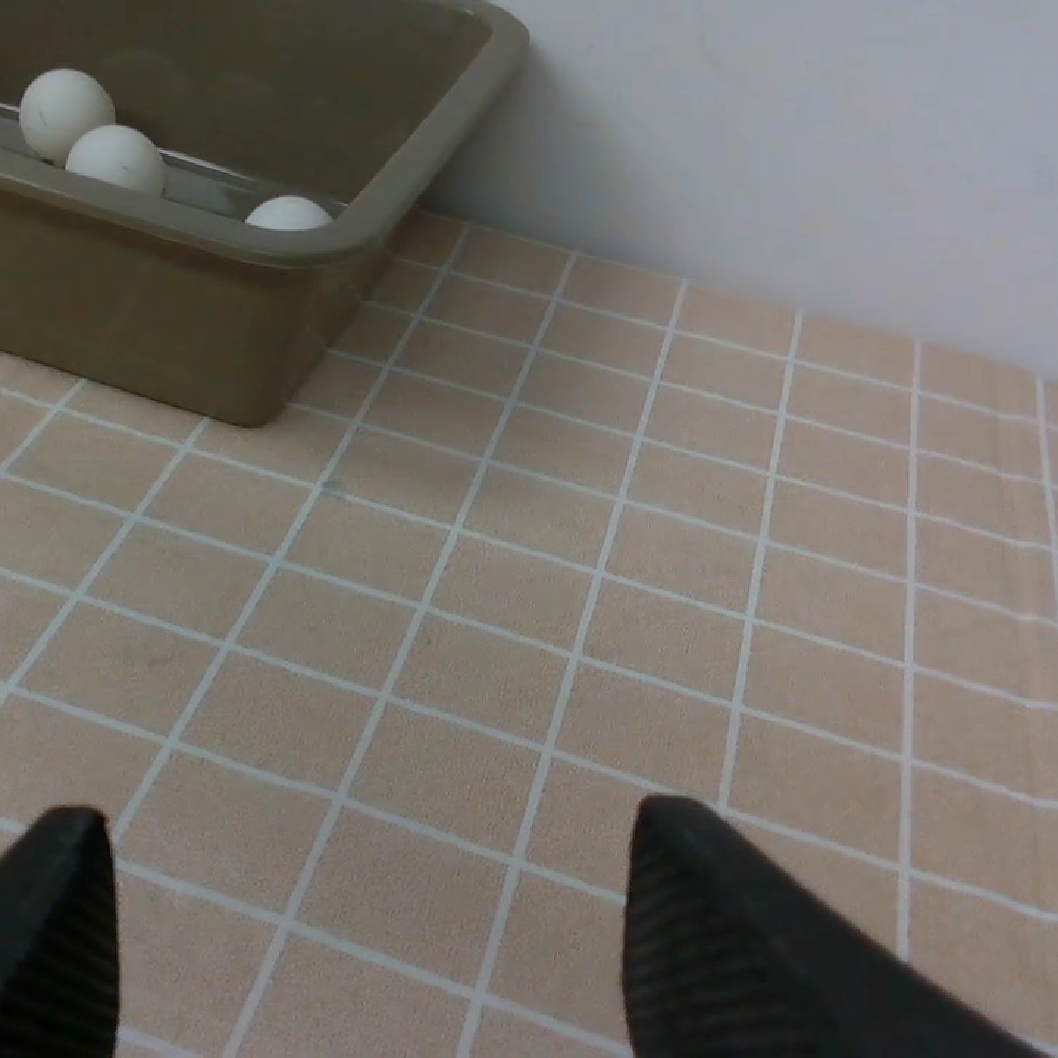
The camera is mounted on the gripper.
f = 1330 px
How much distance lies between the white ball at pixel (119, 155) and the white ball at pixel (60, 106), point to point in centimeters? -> 5.2 cm.
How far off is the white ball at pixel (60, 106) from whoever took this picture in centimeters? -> 55.3 cm.
